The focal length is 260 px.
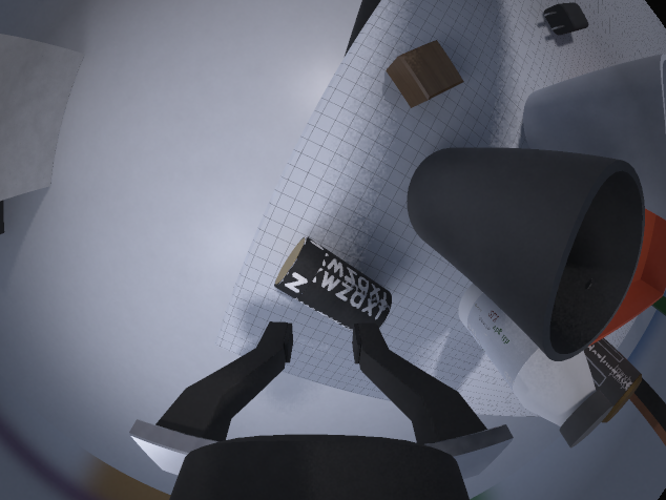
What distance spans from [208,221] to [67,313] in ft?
3.660

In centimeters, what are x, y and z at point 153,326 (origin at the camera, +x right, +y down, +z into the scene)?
(-75.0, 31.6, 86.4)

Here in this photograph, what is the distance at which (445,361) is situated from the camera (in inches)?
7.86

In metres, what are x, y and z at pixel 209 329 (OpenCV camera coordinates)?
(-0.474, 0.304, 0.880)

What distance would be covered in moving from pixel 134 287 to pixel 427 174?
42.71 inches

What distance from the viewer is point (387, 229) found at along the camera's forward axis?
15.5 centimetres

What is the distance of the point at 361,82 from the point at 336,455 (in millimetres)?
157

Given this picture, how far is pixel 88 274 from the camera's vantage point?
2.503ft

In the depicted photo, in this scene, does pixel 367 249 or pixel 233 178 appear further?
pixel 233 178

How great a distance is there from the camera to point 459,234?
92mm

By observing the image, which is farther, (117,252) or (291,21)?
(117,252)

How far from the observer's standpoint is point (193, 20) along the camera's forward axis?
505mm

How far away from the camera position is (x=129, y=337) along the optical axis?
881mm

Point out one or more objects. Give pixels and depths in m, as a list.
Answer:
- mug (533, 234): 0.053 m
- bottle (536, 371): 0.093 m
- cube (423, 74): 0.101 m
- can (591, 359): 0.154 m
- battery (332, 286): 0.130 m

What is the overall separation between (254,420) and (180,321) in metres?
0.685

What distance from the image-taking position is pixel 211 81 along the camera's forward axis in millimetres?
596

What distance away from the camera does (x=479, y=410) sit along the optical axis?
0.791 ft

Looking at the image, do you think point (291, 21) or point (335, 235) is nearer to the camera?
point (335, 235)
